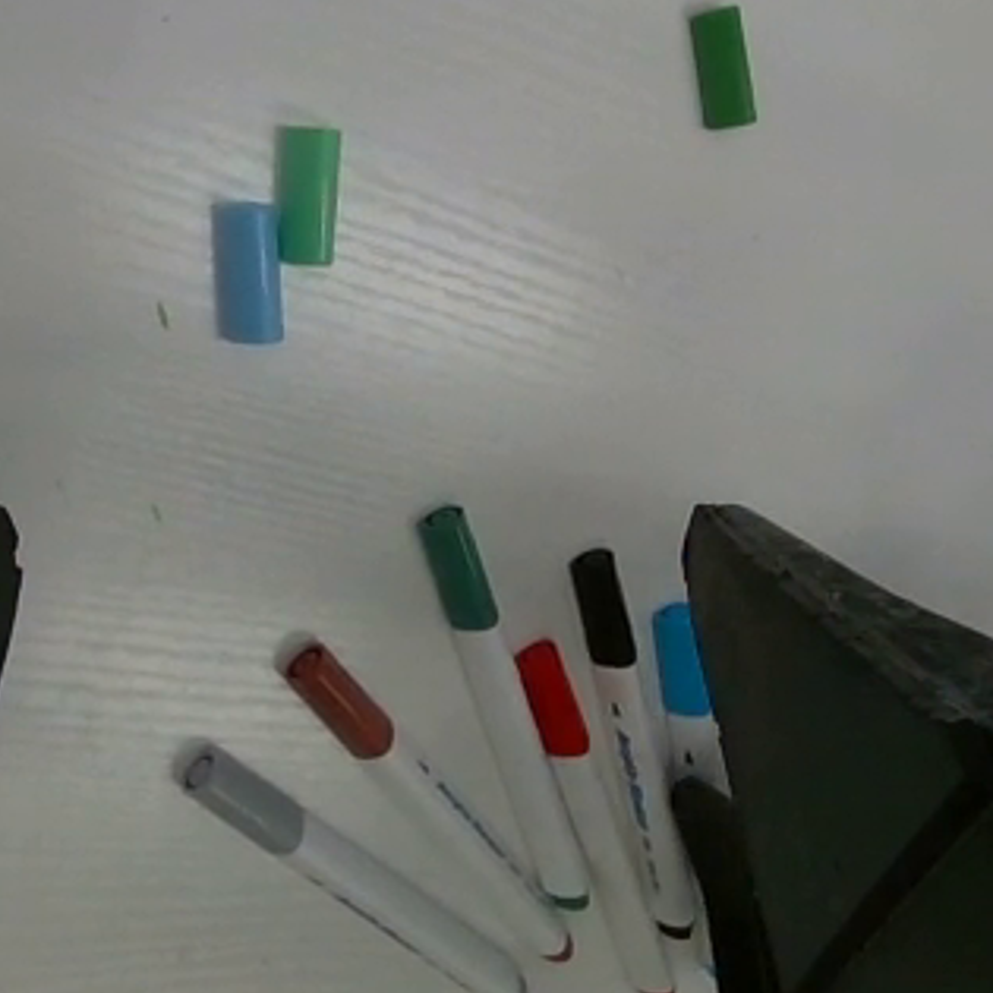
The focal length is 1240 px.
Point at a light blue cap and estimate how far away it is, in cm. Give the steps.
Location: (247, 272)
Opposite edges: (247, 200), (247, 345)
Span in pixels = 345 - 200 = 145 px
Physical span ≈ 3.1 cm
Distance from the camera = focal length * physical span / span in pixels = 1240 * 3.1 / 145 = 26.5 cm
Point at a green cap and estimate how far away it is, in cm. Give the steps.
Location: (307, 197)
Opposite edges: (308, 127), (308, 266)
Span in pixels = 266 - 127 = 139 px
Physical span ≈ 3.0 cm
Distance from the camera = focal length * physical span / span in pixels = 1240 * 3.0 / 139 = 26.8 cm
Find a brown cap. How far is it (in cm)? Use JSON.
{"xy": [338, 701], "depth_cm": 29.2}
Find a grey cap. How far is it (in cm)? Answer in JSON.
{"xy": [231, 795], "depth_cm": 28.4}
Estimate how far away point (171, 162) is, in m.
0.262
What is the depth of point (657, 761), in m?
0.345
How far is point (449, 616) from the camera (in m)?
0.307
